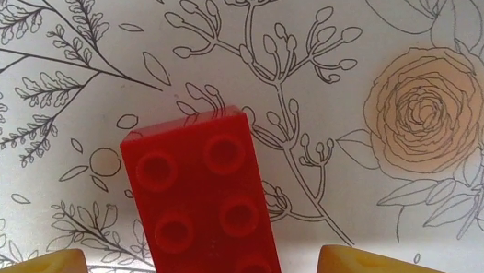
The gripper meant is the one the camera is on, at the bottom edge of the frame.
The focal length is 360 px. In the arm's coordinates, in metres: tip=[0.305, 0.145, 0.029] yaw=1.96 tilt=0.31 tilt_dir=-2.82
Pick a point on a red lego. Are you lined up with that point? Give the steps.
Red lego: at (210, 225)
Going straight down, the gripper lands at: (203, 265)
Offset right in the picture ≈ 0.002 m
Offset up in the picture ≈ 0.012 m
Picture right, in the arm's axes = (cos(yaw), sin(yaw)) = (cos(1.96), sin(1.96)) = (-0.379, 0.925)
Picture up, in the arm's axes = (-sin(yaw), cos(yaw)) = (-0.925, -0.379)
Move = offset right × picture right + offset up × picture up = 0.002 × (-0.379, 0.925) + 0.012 × (-0.925, -0.379) = (-0.012, -0.003) m
New position = tip + move = (0.305, 0.145) + (-0.012, -0.003) = (0.293, 0.142) m
Distance to move = √((-0.012)² + (-0.003)²) = 0.012 m
Lined up (within 0.02 m)? 0.012 < 0.02, so yes
